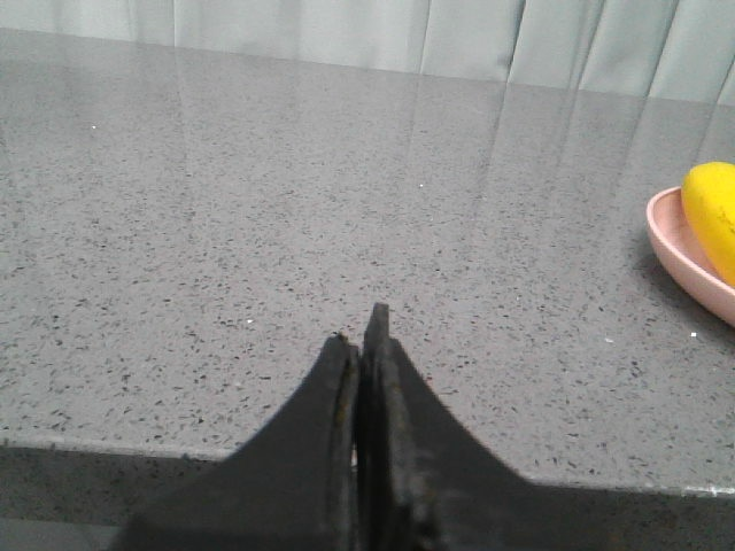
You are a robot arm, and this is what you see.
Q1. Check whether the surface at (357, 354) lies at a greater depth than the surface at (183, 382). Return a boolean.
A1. False

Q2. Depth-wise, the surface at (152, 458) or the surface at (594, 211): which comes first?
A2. The surface at (152, 458).

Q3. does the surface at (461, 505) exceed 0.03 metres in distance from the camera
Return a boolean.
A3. True

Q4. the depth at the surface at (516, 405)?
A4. 0.212 metres.

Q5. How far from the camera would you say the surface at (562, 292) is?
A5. 0.289 metres.

